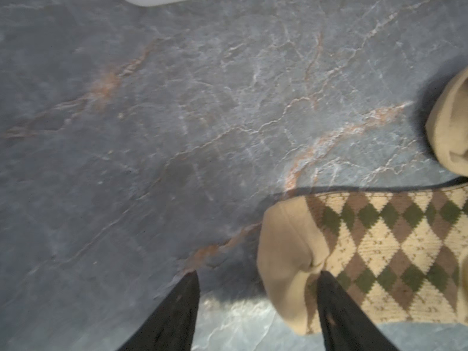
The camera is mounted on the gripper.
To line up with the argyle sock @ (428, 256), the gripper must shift right.
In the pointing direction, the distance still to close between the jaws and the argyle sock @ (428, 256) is 0.031 metres.
